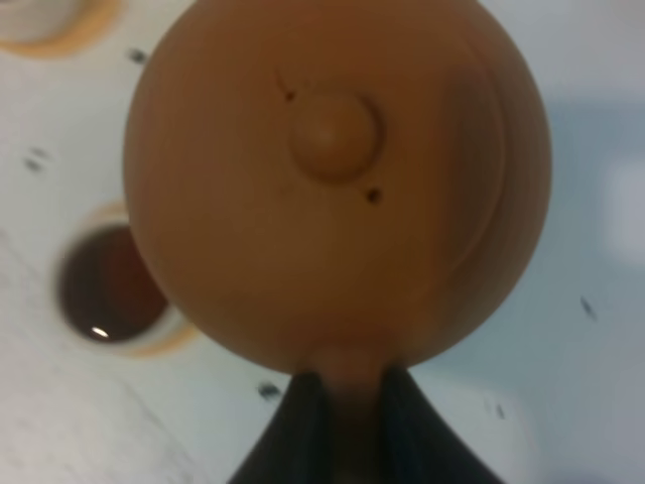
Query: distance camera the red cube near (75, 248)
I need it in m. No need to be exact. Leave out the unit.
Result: Not found.
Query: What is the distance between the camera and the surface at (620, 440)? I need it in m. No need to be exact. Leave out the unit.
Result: 0.30
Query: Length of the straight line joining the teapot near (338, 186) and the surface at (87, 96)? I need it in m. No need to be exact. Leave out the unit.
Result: 0.19
